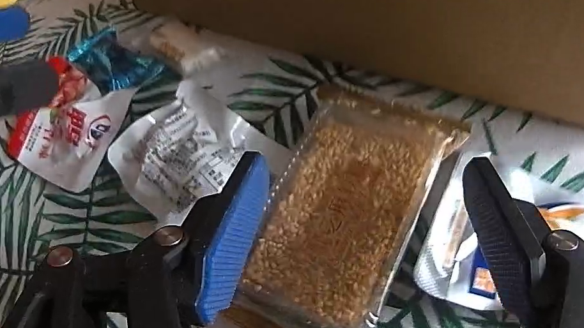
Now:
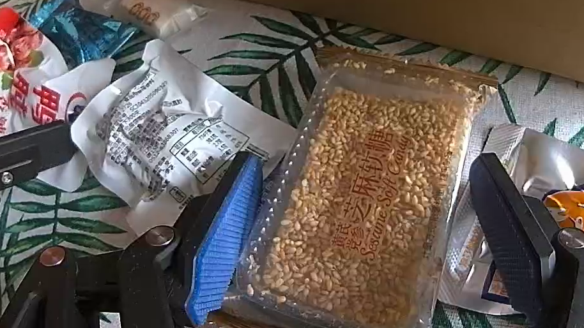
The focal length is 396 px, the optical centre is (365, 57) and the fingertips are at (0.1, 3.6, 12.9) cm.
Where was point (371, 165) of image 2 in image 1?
[347, 188]
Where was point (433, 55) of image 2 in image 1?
[424, 97]
